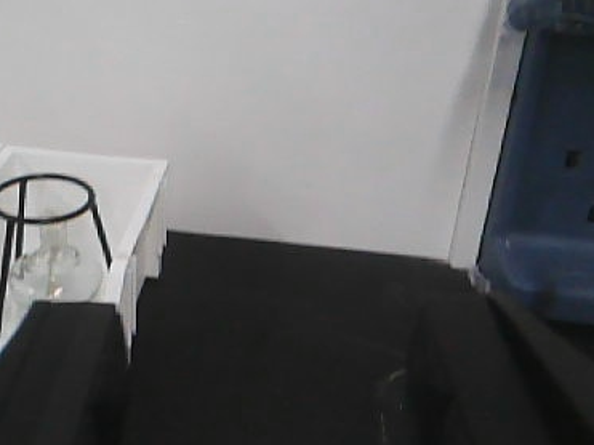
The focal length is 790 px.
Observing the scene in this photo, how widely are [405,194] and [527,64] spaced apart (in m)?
0.177

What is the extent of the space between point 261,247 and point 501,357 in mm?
728

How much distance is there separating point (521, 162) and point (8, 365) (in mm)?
704

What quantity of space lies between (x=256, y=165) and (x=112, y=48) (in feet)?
0.599

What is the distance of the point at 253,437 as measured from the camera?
601 millimetres

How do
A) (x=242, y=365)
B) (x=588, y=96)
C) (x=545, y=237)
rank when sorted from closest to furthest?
(x=242, y=365) < (x=588, y=96) < (x=545, y=237)

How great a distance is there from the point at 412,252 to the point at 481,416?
0.755 m

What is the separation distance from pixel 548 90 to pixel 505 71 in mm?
41

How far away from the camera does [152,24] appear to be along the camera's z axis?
0.725 meters

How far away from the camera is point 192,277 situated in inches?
30.17

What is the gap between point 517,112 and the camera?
2.401 feet

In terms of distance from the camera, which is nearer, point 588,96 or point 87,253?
point 87,253

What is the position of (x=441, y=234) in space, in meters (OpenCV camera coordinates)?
(0.148, 0.012, 0.827)

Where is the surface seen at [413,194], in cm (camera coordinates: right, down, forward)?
(11.8, -2.8, 80.6)

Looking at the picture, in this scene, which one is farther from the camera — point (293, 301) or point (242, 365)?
point (293, 301)

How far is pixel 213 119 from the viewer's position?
2.534 ft

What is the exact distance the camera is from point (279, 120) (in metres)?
0.770

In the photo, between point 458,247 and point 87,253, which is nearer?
point 87,253

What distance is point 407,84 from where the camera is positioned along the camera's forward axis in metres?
0.747

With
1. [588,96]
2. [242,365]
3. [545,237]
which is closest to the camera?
[242,365]

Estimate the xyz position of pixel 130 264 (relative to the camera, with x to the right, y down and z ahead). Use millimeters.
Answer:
(-125, 32, 598)

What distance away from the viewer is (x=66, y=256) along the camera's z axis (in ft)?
2.164

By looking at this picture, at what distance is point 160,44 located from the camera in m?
0.735
